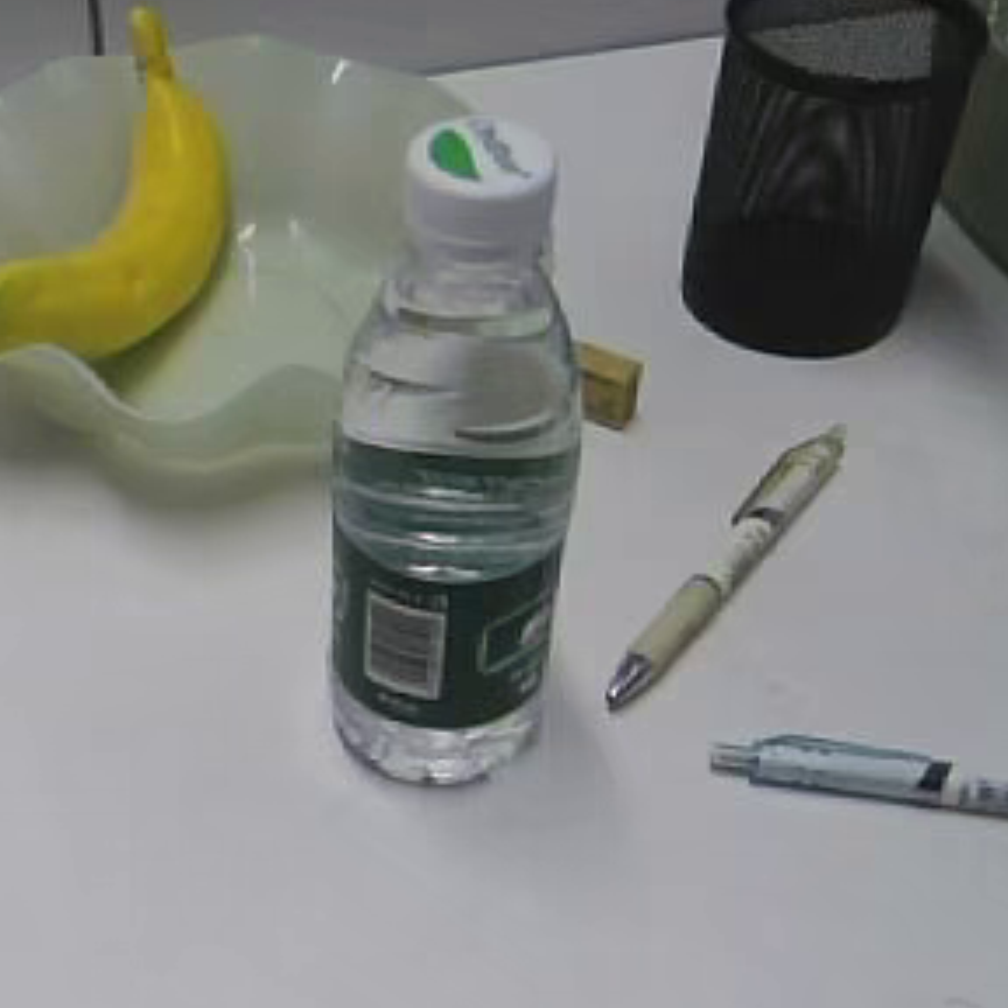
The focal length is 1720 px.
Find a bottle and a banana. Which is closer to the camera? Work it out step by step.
Bottle: at (460, 418), depth ≈ 37.7 cm
Banana: at (99, 295), depth ≈ 54.5 cm
Depths: 37.7 < 54.5
Closer: bottle
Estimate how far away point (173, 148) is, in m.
0.60
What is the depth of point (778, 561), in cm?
52.1
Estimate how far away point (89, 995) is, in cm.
41.7
